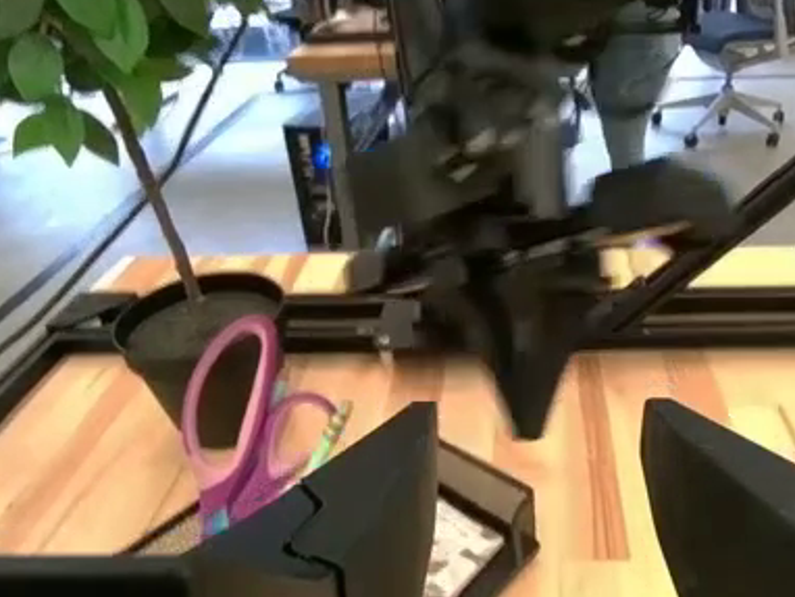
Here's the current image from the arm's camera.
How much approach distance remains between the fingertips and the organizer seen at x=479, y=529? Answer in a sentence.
Looking down the gripper's axis, the fingertips are behind the organizer seen at x=479, y=529 by 24.9 cm.

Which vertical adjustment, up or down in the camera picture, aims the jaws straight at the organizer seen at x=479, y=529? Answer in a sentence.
In my own camera frame, to point at the organizer seen at x=479, y=529 I have to go down.

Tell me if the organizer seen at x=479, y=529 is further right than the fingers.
no

